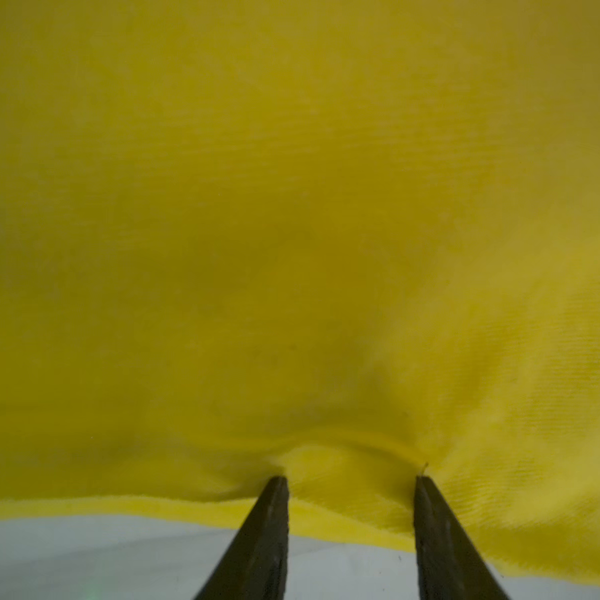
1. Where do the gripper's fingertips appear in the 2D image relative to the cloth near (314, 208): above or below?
below
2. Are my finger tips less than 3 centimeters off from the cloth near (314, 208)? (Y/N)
N
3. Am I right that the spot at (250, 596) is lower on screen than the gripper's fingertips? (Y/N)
Y
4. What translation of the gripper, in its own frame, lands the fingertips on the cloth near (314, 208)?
left: 0.3 centimeters, up: 7.1 centimeters and forward: 1.3 centimeters
